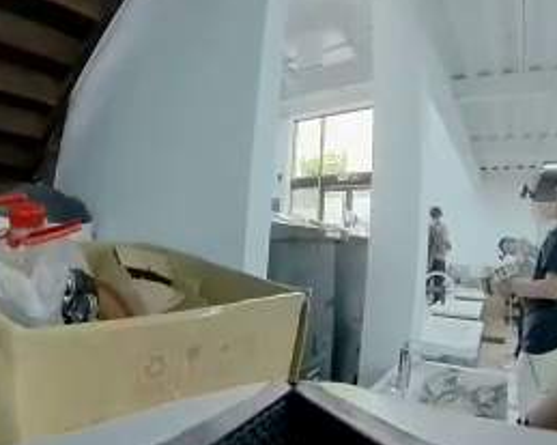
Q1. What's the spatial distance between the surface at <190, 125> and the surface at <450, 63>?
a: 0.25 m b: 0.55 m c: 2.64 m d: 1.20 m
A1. c

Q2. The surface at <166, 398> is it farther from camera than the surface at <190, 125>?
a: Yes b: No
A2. b

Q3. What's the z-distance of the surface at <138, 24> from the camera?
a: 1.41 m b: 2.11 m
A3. a

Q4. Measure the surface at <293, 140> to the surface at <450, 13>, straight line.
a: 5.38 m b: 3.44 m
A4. b

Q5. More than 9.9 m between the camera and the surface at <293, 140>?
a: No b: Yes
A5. a

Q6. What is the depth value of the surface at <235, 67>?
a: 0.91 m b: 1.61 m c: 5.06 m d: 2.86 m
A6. a

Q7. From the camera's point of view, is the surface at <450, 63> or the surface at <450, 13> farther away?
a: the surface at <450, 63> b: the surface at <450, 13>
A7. a

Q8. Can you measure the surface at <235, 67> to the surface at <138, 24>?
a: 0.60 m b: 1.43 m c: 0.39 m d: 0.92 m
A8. d

